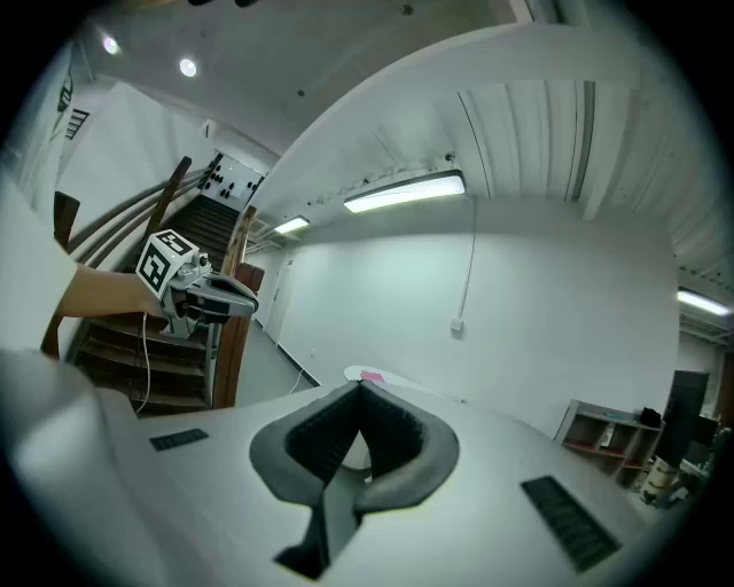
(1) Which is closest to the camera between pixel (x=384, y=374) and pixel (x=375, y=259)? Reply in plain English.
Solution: Pretty sure it's pixel (x=384, y=374).
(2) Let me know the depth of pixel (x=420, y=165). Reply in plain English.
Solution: Approximately 1.34 metres.
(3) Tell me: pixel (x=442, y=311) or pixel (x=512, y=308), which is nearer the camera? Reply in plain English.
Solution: That's pixel (x=512, y=308).
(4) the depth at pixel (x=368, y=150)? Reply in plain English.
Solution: Looks like 1.33 metres.
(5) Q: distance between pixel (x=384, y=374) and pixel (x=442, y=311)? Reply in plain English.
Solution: About 0.73 metres apart.
